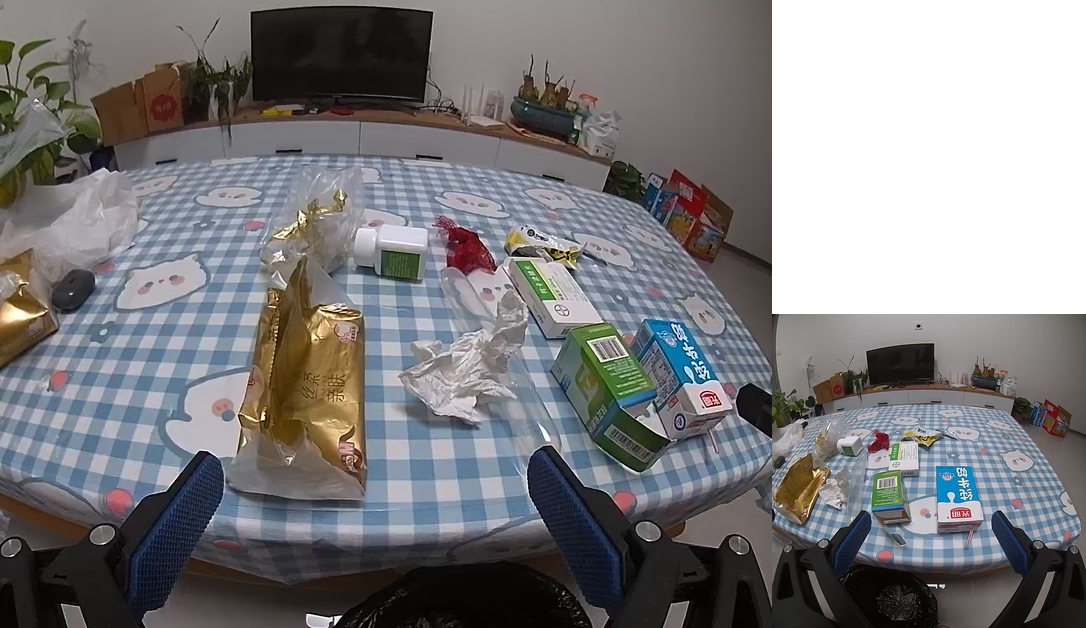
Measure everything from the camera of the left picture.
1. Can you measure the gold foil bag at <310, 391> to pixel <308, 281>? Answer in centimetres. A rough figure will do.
9 cm.
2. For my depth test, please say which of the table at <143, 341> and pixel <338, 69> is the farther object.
Pixel <338, 69>.
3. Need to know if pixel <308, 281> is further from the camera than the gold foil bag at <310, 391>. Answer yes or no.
Yes.
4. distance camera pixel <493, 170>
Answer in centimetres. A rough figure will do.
65 cm.
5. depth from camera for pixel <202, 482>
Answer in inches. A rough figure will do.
3 in.
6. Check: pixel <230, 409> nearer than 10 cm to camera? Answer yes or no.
No.
